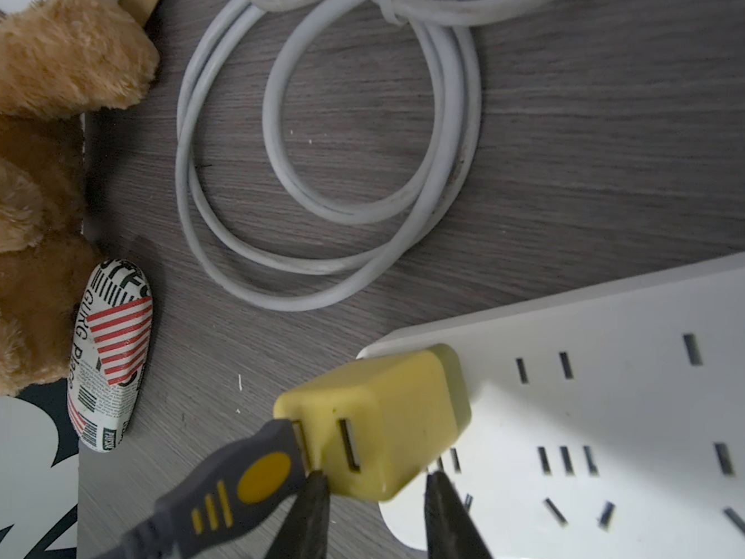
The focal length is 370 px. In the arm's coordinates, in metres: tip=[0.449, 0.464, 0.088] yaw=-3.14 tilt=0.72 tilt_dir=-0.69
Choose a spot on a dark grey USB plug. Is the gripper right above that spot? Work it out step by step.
Dark grey USB plug: pixel (227, 493)
Going straight down, the gripper lands at: (387, 488)
Error right in the image: about -0.021 m
Error up in the image: about 0.007 m
Image right, in the arm's axes = (cos(yaw), sin(yaw)) = (cos(-3.14), sin(-3.14)) = (-1.000, -0.002)
Image up, in the arm's axes = (-sin(yaw), cos(yaw)) = (0.002, -1.000)
Move = error right * image right + error up * image up = -0.021 * (-1.000, -0.002) + 0.007 * (0.002, -1.000) = (0.021, -0.007) m
Goal = tip + move = (0.449, 0.464) + (0.021, -0.007) = (0.470, 0.457) m
Distance to move = sqrt(0.021^2 + (-0.007)^2) = 0.022 m
Lined up (within 0.02 m)? 0.022 >= 0.02, so no
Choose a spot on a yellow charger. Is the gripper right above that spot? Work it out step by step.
Yellow charger: pixel (378, 418)
Going straight down, the gripper lands at: (387, 488)
Error right in the image: about 0.002 m
Error up in the image: about 0.020 m
Image right, in the arm's axes = (cos(yaw), sin(yaw)) = (cos(-3.14), sin(-3.14)) = (-1.000, -0.002)
Image up, in the arm's axes = (-sin(yaw), cos(yaw)) = (0.002, -1.000)
Move = error right * image right + error up * image up = 0.002 * (-1.000, -0.002) + 0.020 * (0.002, -1.000) = (-0.002, -0.020) m
Goal = tip + move = (0.449, 0.464) + (-0.002, -0.020) = (0.447, 0.444) m
Distance to move = sqrt((-0.002)^2 + (-0.020)^2) = 0.02010 m
Lined up (within 0.02 m)? 0.02010 >= 0.02, so no
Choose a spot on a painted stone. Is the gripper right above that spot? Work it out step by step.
Painted stone: pixel (112, 353)
Going straight down, the gripper lands at: (387, 488)
Error right in the image: about -0.260 m
Error up in the image: about -0.009 m, after correcting for the viewing angle (in raw pixels, the point is above the landing spot)
Image right, in the arm's axes = (cos(yaw), sin(yaw)) = (cos(-3.14), sin(-3.14)) = (-1.000, -0.002)
Image up, in the arm's axes = (-sin(yaw), cos(yaw)) = (0.002, -1.000)
Move = error right * image right + error up * image up = -0.260 * (-1.000, -0.002) + (-0.009) * (0.002, -1.000) = (0.260, 0.010) m
Goal = tip + move = (0.449, 0.464) + (0.260, 0.010) = (0.709, 0.474) m
Distance to move = sqrt(0.260^2 + 0.010^2) = 0.260 m
Lined up (within 0.02 m)? 0.260 >= 0.02, so no
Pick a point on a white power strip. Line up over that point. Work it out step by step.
White power strip: pixel (681, 400)
Going straight down, the gripper lands at: (387, 488)
Error right in the image: about 0.061 m
Error up in the image: about 0.023 m
Image right, in the arm's axes = (cos(yaw), sin(yaw)) = (cos(-3.14), sin(-3.14)) = (-1.000, -0.002)
Image up, in the arm's axes = (-sin(yaw), cos(yaw)) = (0.002, -1.000)
Move = error right * image right + error up * image up = 0.061 * (-1.000, -0.002) + 0.023 * (0.002, -1.000) = (-0.061, -0.023) m
Goal = tip + move = (0.449, 0.464) + (-0.061, -0.023) = (0.388, 0.441) m
Distance to move = sqrt((-0.061)^2 + (-0.023)^2) = 0.065 m
Lined up before moving (within 0.02 m)? 0.065 >= 0.02, so no
